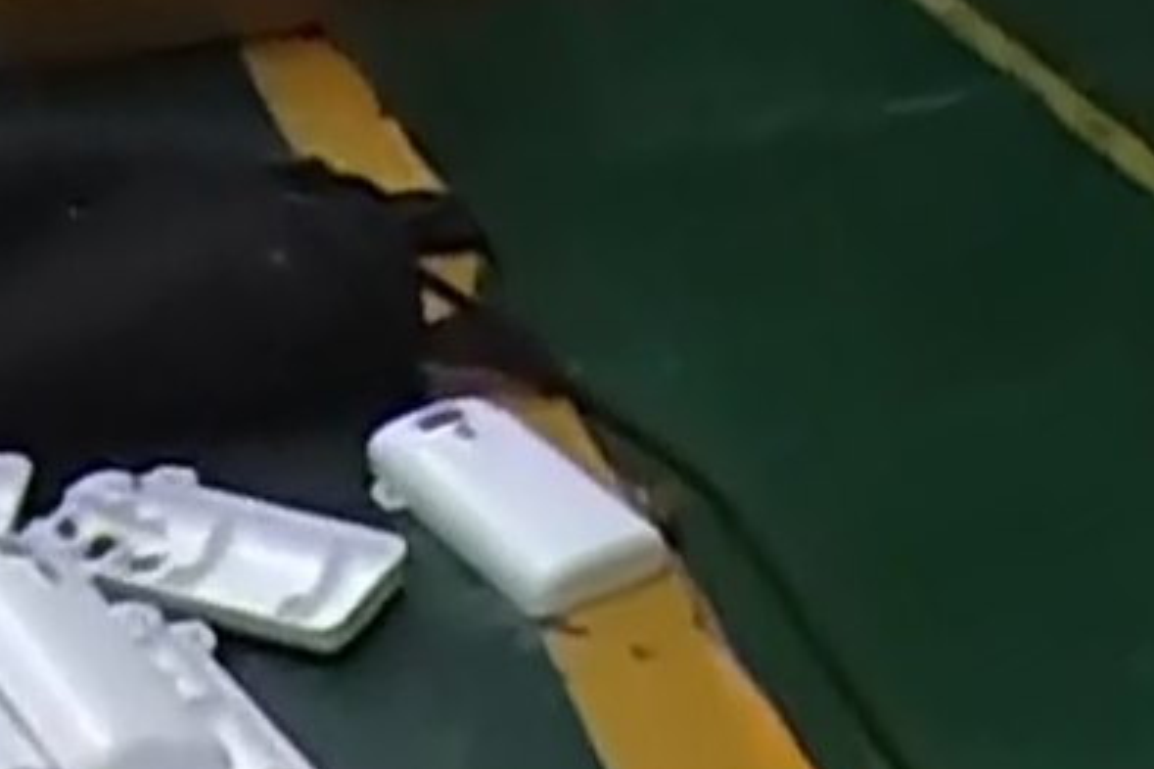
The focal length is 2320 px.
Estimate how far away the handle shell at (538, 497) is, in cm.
61.4
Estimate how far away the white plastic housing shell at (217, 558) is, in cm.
59.4
